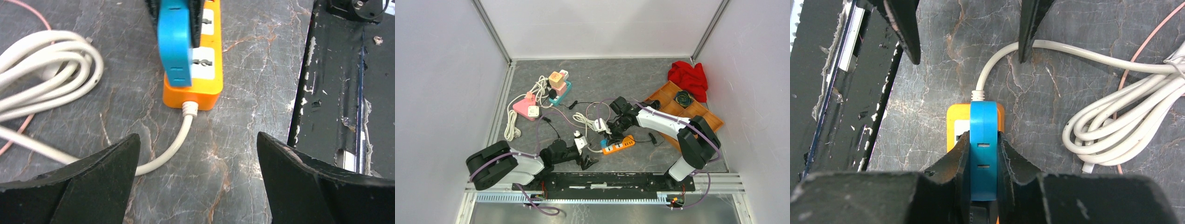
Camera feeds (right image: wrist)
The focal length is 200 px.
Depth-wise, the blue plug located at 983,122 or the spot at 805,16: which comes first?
Going with the blue plug located at 983,122.

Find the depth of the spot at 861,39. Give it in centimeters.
The camera is 21.6 cm from the spot at 861,39.

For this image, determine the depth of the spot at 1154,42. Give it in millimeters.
I'd say 190 mm.

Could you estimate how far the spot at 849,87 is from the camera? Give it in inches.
About 8.7 in.

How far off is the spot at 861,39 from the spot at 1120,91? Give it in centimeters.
I'd say 26.5 cm.

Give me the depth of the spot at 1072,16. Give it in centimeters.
Estimated at 19.6 cm.

